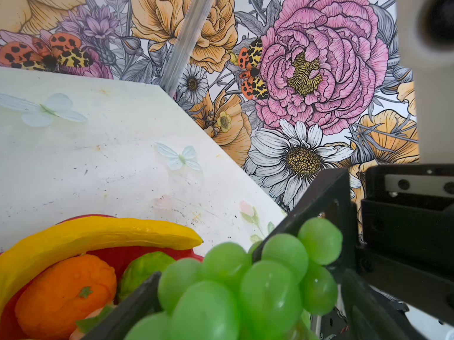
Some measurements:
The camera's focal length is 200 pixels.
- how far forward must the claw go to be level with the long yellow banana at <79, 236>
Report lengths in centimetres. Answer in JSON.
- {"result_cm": 8.6}
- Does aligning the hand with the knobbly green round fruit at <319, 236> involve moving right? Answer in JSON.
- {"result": true}
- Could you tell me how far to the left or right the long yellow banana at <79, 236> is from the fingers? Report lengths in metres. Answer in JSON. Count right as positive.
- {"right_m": -0.167}
